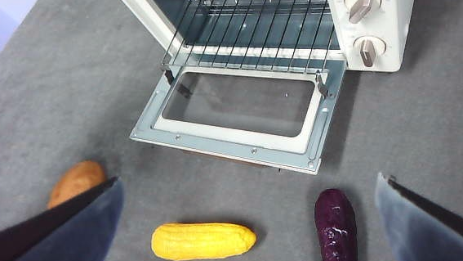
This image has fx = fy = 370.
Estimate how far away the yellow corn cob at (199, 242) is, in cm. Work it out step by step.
Actual span ≈ 12.9 cm
Endpoints: (151, 242), (254, 242)
Span in pixels = 254 − 151 = 103 px
Depth = focal length × actual span / span in pixels = 370 × 12.9 / 103 = 46.3 cm
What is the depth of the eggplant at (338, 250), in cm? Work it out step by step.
Actual span ≈ 3.9 cm
Endpoints: (321, 253), (357, 248)
Span in pixels = √((357 − 321)² + (253 − 248)²) = 36 px
Depth = focal length × actual span / span in pixels = 370 × 3.9 / 36 = 40.1 cm
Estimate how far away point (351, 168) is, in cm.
45.5
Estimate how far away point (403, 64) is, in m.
0.501
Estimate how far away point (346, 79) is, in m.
0.520
